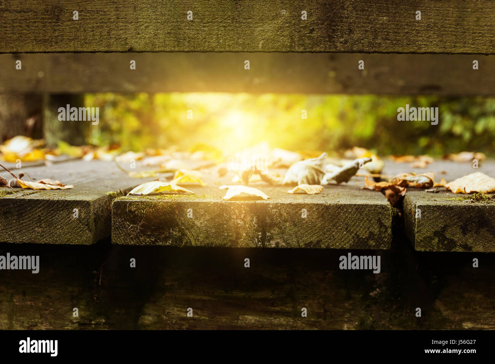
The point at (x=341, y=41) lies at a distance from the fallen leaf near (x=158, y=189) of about 0.172 m.
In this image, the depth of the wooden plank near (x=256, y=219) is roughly 0.403 m.
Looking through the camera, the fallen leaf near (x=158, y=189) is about 0.426 m away.
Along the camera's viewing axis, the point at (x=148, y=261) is 0.454 m out.
